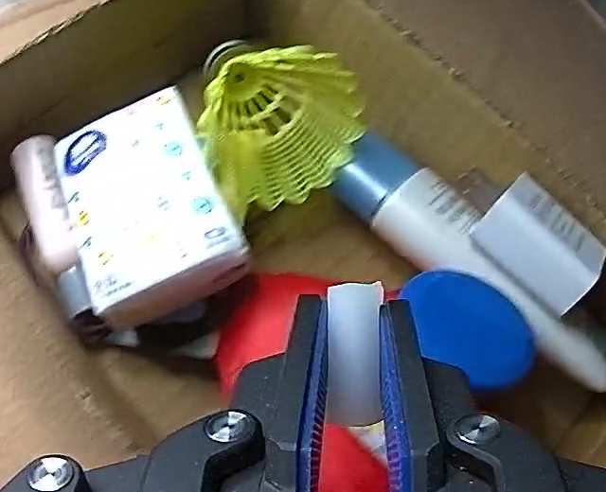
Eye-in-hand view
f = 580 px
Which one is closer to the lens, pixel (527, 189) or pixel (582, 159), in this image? Pixel (527, 189).
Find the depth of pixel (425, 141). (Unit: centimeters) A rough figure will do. About 25 centimeters.
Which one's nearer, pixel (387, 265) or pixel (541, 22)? Pixel (387, 265).
